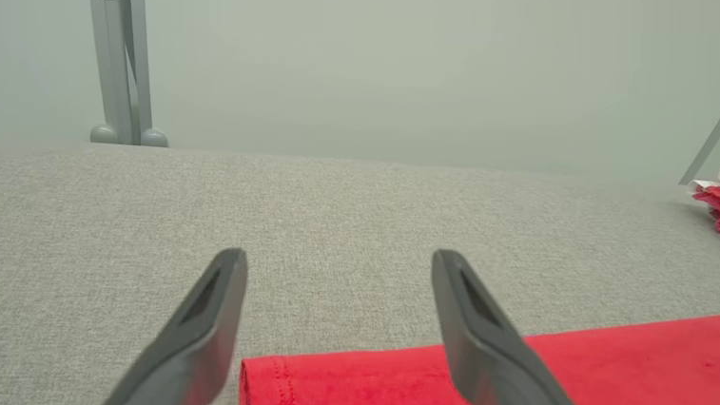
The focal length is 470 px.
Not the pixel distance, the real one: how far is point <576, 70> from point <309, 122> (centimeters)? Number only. 40.5
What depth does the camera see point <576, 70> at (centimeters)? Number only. 72.6
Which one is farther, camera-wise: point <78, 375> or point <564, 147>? point <564, 147>
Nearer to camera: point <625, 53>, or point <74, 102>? point <74, 102>
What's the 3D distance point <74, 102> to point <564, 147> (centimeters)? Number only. 74.5
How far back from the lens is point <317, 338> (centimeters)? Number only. 22.5
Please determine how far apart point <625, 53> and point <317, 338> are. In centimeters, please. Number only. 70.6
